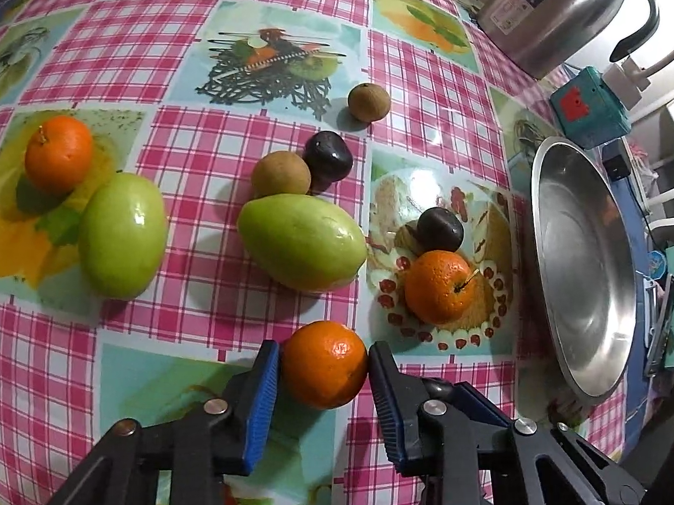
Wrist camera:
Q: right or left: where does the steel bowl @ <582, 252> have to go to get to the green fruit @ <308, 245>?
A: left
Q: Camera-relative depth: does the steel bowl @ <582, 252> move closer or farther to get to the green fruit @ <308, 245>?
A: closer
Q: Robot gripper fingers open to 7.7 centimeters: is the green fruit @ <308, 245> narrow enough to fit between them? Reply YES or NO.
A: YES
